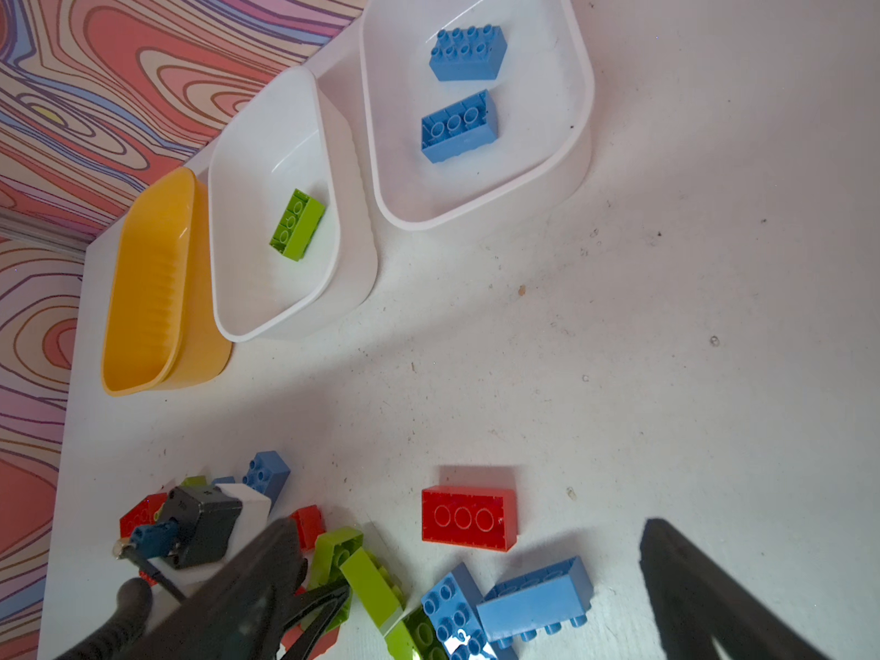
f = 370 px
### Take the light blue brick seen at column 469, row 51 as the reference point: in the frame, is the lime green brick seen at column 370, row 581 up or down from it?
down

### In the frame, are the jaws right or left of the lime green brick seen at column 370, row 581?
right

